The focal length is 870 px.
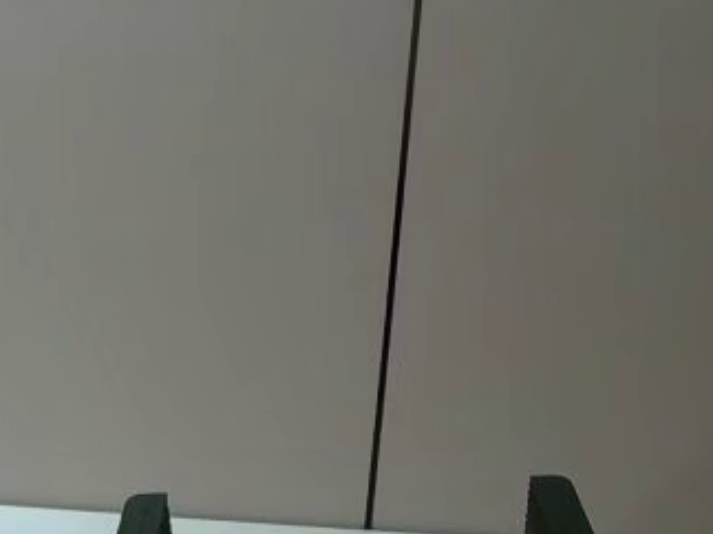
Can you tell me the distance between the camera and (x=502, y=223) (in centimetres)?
48.9

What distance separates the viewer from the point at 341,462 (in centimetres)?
52.1

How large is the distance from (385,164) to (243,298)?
0.11 meters

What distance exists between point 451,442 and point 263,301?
0.460 ft

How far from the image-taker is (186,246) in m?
0.49

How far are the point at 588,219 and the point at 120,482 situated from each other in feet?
1.03

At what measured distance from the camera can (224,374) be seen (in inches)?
19.90

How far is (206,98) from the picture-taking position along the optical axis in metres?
0.47

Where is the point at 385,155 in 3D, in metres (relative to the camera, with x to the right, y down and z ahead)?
(0.016, -0.061, 0.478)

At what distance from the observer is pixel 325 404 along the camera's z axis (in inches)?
20.15

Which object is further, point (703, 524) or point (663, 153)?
point (703, 524)

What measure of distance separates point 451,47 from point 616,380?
215 mm

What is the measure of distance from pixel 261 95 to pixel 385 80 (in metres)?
0.07

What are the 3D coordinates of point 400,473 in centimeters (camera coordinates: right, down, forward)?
(2.6, 12.4, 52.4)

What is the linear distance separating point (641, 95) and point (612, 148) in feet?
0.10

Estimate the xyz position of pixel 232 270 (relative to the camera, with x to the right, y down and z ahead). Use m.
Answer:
(-0.070, 0.002, 0.491)

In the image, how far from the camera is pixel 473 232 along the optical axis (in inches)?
19.28

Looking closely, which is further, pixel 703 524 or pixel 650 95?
pixel 703 524

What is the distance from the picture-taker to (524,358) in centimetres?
50.8

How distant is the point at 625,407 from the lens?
1.695ft

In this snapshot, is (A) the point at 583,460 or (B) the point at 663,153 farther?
(A) the point at 583,460
